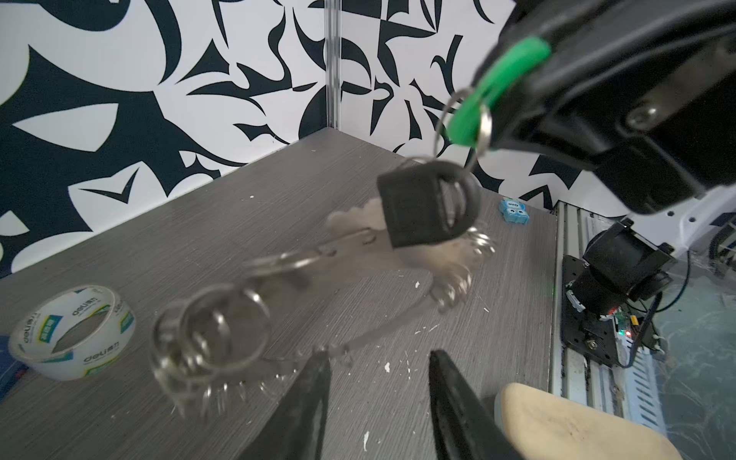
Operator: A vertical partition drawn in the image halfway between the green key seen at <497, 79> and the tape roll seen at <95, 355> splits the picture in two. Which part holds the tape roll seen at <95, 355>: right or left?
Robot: left
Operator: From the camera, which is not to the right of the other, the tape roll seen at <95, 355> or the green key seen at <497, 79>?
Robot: the tape roll
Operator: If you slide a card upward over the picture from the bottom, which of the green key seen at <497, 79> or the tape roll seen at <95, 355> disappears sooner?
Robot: the tape roll
